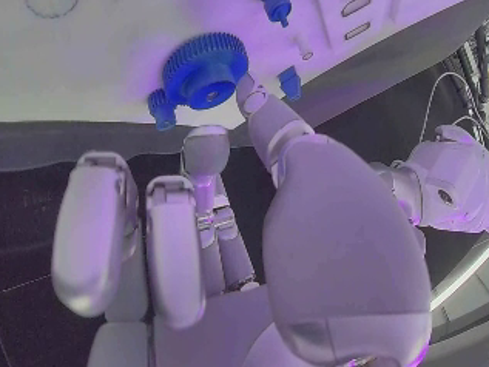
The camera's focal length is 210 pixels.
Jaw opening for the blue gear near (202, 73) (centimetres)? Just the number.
5.7
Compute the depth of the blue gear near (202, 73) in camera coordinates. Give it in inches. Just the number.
4.7
